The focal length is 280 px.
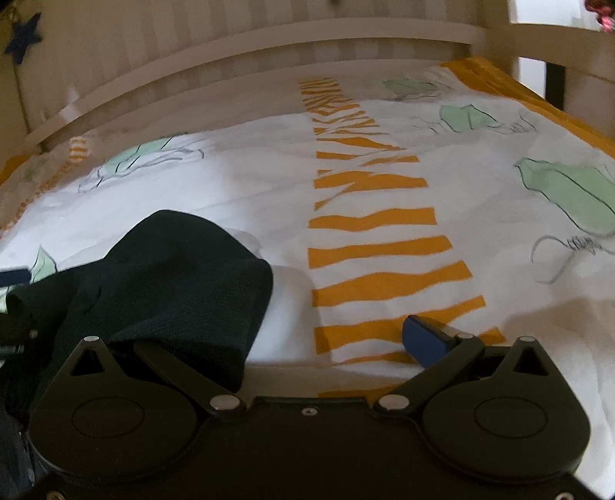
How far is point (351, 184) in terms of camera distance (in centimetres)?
23.8

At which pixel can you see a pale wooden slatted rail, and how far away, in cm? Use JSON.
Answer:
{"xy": [250, 42], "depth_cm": 62.1}

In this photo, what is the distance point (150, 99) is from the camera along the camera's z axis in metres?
0.715

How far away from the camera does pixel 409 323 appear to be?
119mm

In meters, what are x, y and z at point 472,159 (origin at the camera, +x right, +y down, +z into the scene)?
(0.160, -0.092, 0.238)

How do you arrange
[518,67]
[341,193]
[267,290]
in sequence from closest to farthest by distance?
[267,290] → [341,193] → [518,67]

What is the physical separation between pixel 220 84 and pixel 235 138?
443mm

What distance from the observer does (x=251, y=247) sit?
0.199m

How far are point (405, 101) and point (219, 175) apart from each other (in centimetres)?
37.1

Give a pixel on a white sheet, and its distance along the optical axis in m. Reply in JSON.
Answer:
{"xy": [384, 185], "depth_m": 0.226}

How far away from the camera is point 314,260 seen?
18.1 centimetres

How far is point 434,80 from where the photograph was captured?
0.518 m

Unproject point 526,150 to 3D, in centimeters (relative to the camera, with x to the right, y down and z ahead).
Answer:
(24.5, -11.6, 23.9)

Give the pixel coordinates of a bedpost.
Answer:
(496, 27)

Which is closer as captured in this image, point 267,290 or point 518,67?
point 267,290

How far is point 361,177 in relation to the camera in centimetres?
24.3

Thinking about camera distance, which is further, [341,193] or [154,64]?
[154,64]

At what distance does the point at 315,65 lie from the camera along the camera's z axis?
2.152 feet

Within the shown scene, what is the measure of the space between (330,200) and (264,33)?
2.259ft

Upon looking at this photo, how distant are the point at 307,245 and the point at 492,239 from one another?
0.127 m
